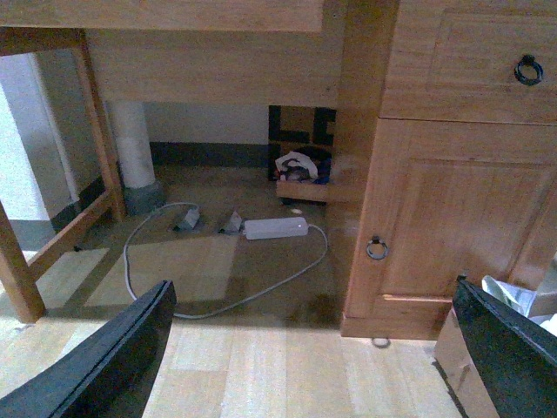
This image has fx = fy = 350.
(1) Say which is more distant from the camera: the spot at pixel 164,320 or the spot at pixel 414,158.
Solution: spot at pixel 414,158
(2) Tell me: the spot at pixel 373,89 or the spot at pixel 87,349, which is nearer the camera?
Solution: spot at pixel 87,349
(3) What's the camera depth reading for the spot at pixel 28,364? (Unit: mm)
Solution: 732
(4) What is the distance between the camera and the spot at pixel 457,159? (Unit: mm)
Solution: 591
